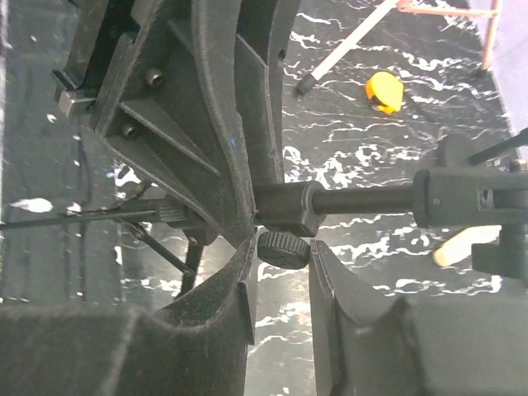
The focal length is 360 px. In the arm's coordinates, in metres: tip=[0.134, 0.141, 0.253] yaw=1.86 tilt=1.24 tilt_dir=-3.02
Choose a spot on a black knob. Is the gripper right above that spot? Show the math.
Black knob: pixel (283, 247)
Going straight down, the gripper lands at: (285, 247)
Error right in the picture ≈ -0.006 m
Error up in the picture ≈ -0.002 m
Picture right, in the arm's axes = (cos(yaw), sin(yaw)) = (cos(1.86), sin(1.86)) = (-0.285, 0.958)
Picture up, in the arm's axes = (-sin(yaw), cos(yaw)) = (-0.958, -0.285)
Move = error right × picture right + error up × picture up = -0.006 × (-0.285, 0.958) + (-0.002) × (-0.958, -0.285) = (0.004, -0.005) m
Target = tip + move = (0.134, 0.141) + (0.004, -0.005) = (0.138, 0.136) m
Length of the move = √(0.004² + (-0.005)²) = 0.006 m
Lined up (within 0.02 m)? 0.006 < 0.02, so yes
